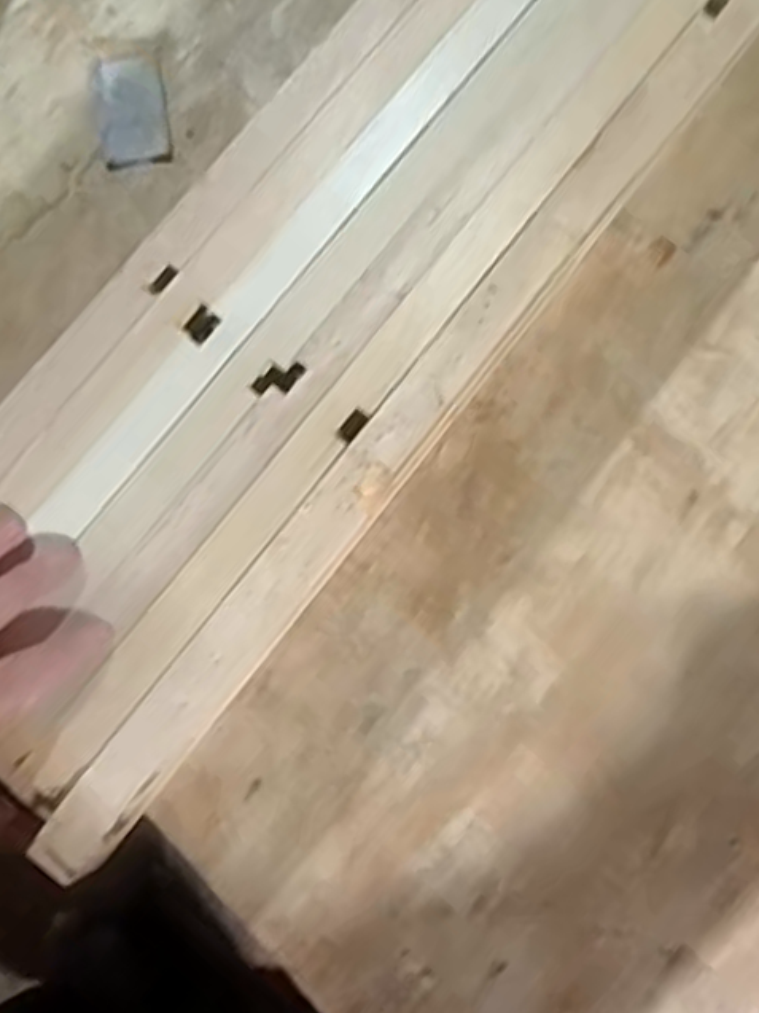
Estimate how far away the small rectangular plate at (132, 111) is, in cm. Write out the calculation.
Endpoints: (124, 53), (138, 168)
True size ≈ 7.2 cm
Size in pixels = √((138 − 124)² + (168 − 53)²) = 116 px
Focal length ≈ 1010 px
Depth = focal length × true size ÷ size in pixels = 1010 × 7.2 ÷ 116 = 62.7 cm
